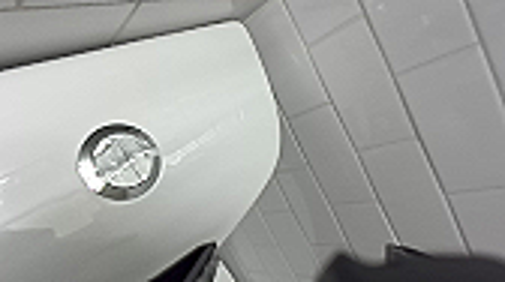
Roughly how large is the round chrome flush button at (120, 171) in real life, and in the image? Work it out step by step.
Actual size ≈ 5.9 cm
Edges: (120, 124), (120, 199)
Size in the image = 199 - 124 = 75 px
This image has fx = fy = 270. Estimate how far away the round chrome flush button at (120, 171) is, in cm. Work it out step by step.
Distance = focal length * actual size / size in the image = 270 * 5.9 / 75 = 21.2 cm
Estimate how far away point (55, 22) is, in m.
0.179
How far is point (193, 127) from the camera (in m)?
0.257
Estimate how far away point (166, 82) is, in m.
0.252
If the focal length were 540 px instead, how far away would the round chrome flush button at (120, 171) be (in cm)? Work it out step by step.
Distance = focal length * actual size / size in the image = 540 * 5.9 / 75 = 42.5 cm
